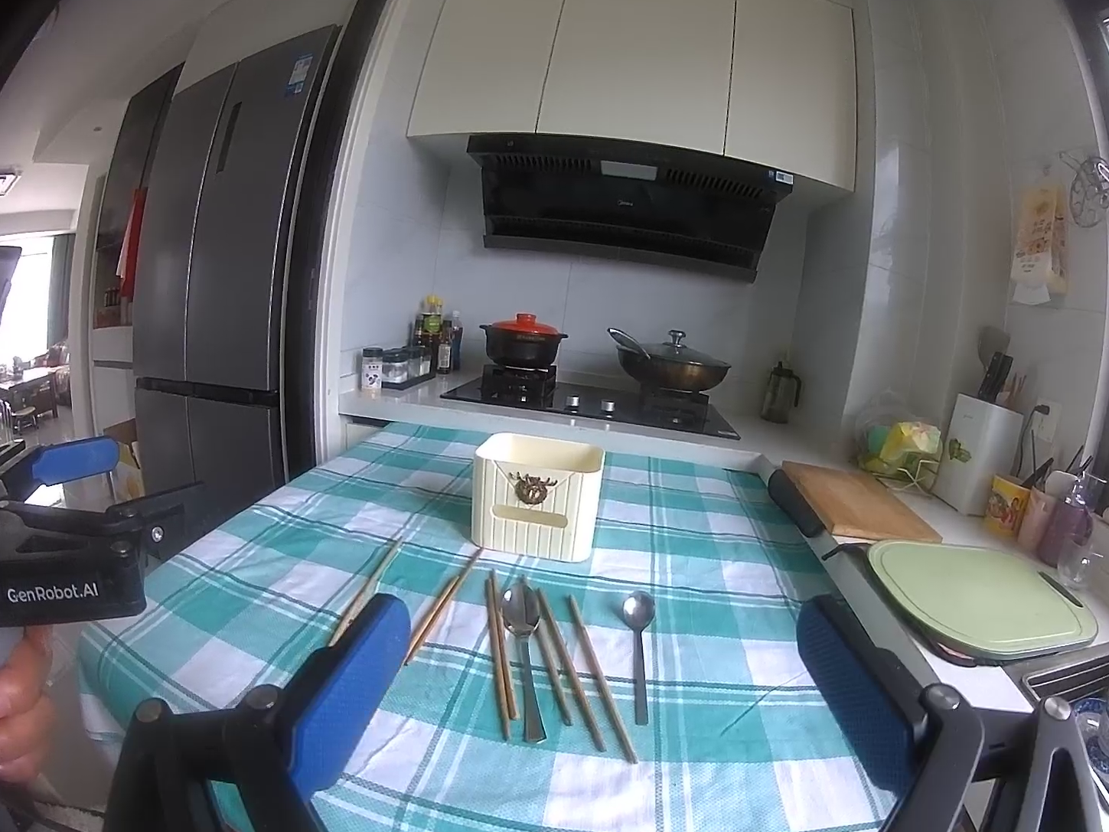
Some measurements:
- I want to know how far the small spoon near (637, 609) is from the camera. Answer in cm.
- 48.8 centimetres
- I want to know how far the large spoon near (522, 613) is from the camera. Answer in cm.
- 46.1 centimetres
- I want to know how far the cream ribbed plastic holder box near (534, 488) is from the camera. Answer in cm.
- 56.7 centimetres
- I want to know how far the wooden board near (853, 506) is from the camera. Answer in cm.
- 70.0 centimetres
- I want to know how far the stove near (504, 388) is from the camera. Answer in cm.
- 125.3 centimetres
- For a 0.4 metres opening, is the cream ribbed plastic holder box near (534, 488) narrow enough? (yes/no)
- yes
